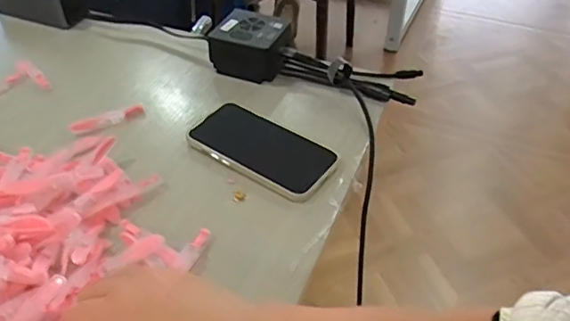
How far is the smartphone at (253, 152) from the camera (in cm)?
53.8
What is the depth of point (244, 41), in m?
0.604
